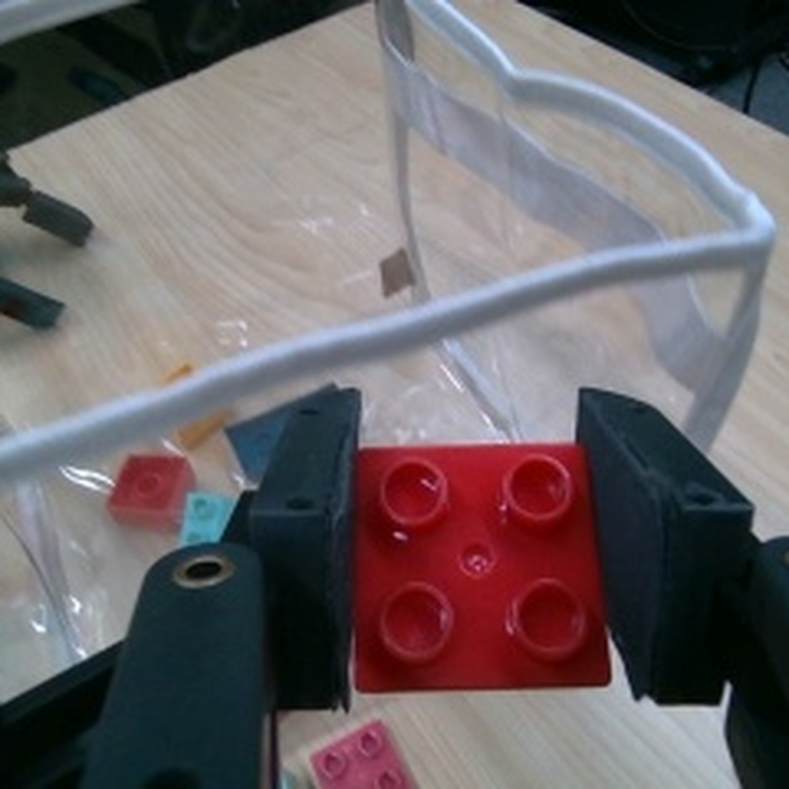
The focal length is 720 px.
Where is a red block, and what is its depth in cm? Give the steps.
Location: (475, 583)
Opposite edges: (477, 449), (483, 689)
Span in the image = sqrt((483 - 477)^2 + (689 - 449)^2) = 240 px
Physical span ≈ 3.0 cm
Distance = focal length * physical span / span in the image = 720 * 3.0 / 240 = 9.0 cm
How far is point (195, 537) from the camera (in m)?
0.316
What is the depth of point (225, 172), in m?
0.522
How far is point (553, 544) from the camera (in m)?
0.092
